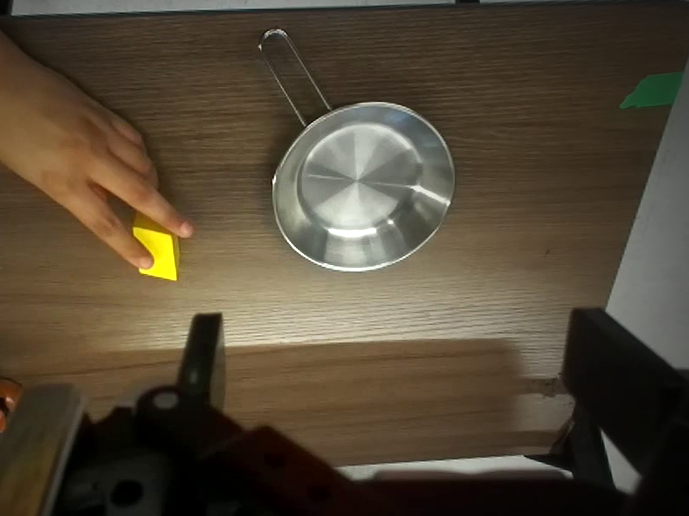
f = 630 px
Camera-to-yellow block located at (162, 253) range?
The depth is 0.448 m.
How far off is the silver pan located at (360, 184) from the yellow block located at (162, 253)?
Just about 0.158 m.
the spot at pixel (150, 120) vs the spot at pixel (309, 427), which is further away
The spot at pixel (309, 427) is more distant.
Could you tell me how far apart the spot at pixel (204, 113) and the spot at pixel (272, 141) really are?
Around 0.054 m, point to point.
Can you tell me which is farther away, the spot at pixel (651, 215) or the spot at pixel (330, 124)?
I'd go with the spot at pixel (651, 215).
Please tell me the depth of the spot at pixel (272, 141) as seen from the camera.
I'd say 0.459 m.
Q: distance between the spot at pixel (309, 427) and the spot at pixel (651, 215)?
Somewhere around 1.005 m.
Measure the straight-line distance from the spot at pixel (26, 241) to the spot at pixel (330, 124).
It's about 0.248 m.
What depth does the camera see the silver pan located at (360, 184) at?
Close to 0.482 m.
